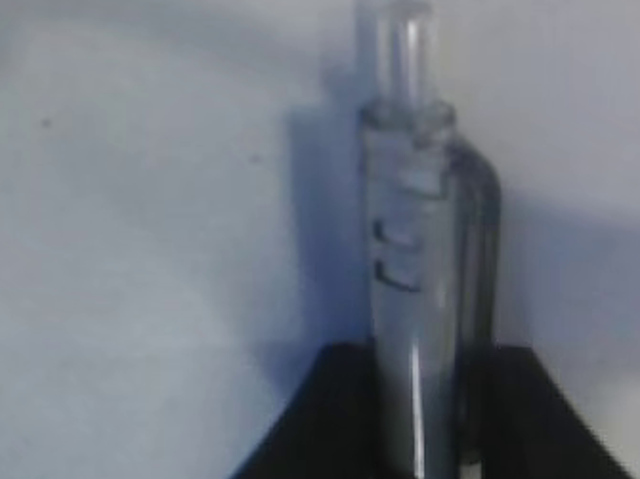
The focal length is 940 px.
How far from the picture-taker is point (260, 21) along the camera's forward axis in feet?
0.329

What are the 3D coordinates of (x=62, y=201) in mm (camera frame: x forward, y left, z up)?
(112, 29, 5)

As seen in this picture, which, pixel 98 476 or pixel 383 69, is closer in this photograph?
pixel 383 69

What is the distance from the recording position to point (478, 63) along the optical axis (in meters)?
0.100

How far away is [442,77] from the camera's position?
0.100 m

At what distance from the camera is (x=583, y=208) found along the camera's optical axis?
0.106 meters

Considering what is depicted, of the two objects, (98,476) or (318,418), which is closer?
(318,418)

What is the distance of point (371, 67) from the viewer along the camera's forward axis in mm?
100

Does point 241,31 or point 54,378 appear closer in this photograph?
point 241,31

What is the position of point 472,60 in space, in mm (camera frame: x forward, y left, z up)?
(100, -17, 19)

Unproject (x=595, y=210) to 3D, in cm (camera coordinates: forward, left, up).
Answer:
(10.6, -3.2, 0.3)

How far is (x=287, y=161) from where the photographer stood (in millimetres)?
107

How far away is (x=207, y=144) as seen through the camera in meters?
0.107

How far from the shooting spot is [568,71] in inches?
3.92

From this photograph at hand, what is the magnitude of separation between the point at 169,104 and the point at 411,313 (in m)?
0.035

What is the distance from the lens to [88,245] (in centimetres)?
11.4

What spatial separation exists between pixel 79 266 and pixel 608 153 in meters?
0.063

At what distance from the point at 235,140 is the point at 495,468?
46 mm

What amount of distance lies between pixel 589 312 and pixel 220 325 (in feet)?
0.147

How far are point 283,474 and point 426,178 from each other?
0.032m

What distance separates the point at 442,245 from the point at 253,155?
0.024 m
